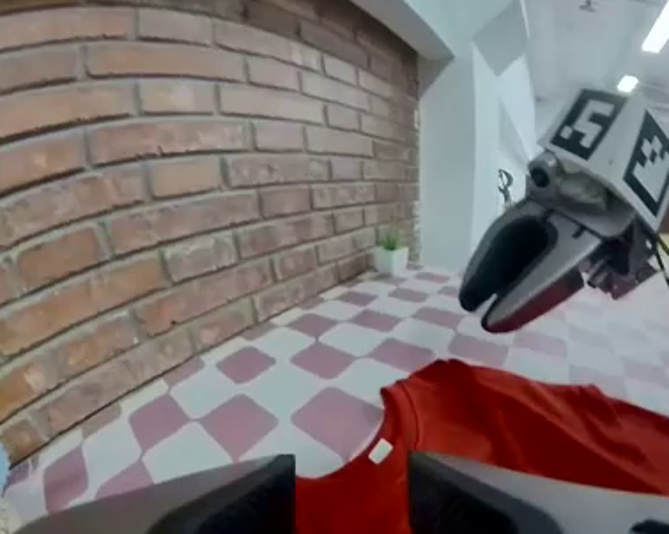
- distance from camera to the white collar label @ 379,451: 7.4 in
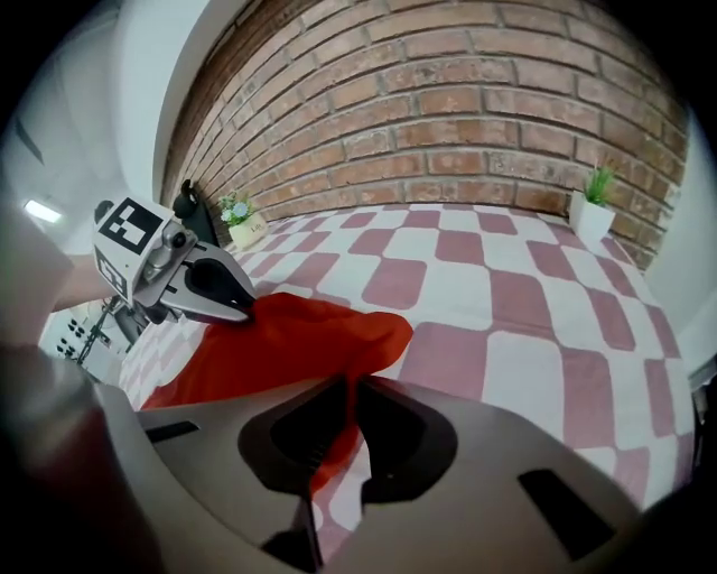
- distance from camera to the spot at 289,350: 5.7 in
